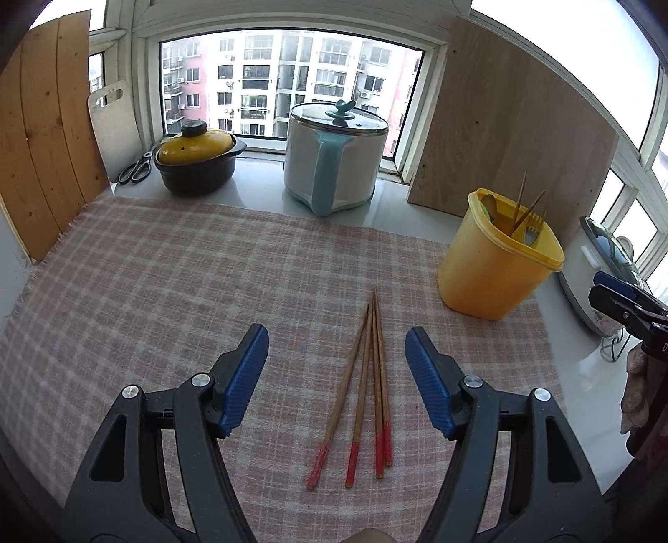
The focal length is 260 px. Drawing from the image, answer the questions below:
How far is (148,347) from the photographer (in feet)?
0.724

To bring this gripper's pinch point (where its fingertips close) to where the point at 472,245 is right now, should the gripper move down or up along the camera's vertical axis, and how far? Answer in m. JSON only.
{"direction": "up", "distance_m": 0.055}

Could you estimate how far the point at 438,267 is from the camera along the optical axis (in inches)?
15.02

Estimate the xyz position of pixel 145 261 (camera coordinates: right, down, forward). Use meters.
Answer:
(-0.271, -0.004, 0.296)

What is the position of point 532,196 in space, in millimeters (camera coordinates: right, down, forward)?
(454, -154, 450)

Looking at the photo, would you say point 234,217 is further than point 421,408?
Yes

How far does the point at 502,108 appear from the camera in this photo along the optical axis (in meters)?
0.352

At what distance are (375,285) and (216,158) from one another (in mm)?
324

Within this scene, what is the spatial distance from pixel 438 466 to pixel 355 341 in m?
0.171

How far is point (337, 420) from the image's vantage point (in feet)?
0.701

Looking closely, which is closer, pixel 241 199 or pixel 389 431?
pixel 389 431

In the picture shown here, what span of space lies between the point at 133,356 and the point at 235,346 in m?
0.127

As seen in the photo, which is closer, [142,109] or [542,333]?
[542,333]

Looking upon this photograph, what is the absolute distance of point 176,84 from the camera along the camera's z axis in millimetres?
441

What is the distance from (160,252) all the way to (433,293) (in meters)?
0.396

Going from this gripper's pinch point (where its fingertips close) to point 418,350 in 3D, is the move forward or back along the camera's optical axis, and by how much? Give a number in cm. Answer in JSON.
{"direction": "back", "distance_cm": 3.4}

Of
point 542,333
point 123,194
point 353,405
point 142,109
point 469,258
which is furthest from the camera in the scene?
point 142,109

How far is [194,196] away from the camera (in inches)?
16.17

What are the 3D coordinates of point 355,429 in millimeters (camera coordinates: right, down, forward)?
(20, 156, 207)

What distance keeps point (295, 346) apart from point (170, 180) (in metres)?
0.354

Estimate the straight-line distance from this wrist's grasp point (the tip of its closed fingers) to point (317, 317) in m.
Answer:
0.164

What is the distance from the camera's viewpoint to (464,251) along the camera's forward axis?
280 millimetres

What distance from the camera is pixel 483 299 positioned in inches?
11.52

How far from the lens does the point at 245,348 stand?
3.69 inches

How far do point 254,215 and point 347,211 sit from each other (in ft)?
0.524

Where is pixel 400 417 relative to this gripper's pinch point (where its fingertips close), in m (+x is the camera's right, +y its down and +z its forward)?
(0.066, 0.121, 0.092)

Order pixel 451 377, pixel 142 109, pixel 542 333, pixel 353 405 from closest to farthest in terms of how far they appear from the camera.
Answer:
pixel 451 377
pixel 353 405
pixel 542 333
pixel 142 109
